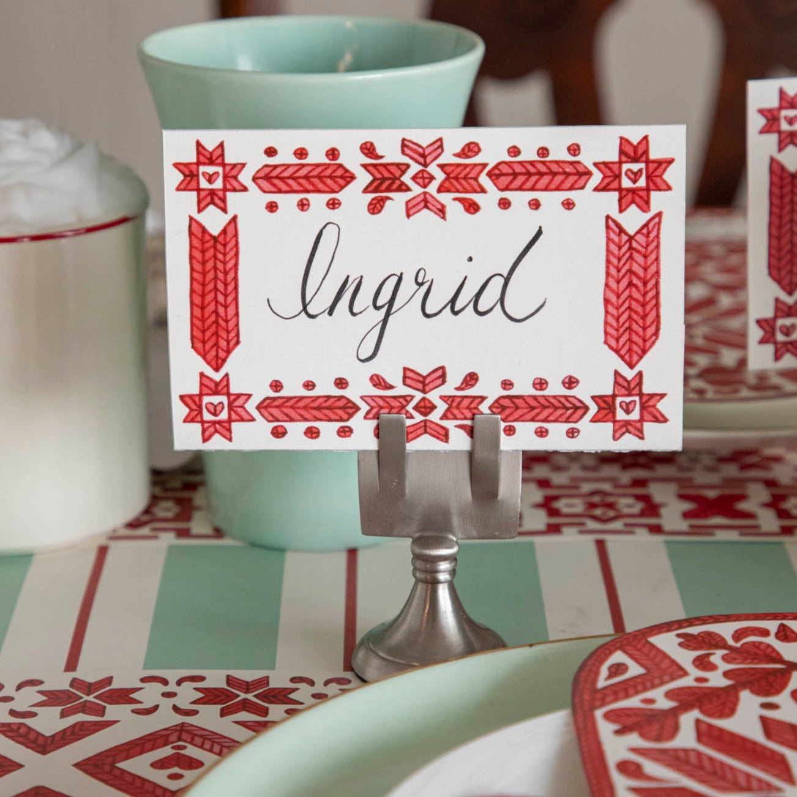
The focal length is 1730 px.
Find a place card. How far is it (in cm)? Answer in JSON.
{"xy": [426, 285], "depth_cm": 29.9}
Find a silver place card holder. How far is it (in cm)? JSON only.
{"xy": [435, 536], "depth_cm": 31.2}
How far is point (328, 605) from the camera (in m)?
0.34
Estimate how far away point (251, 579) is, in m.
0.35
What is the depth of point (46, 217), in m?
0.34
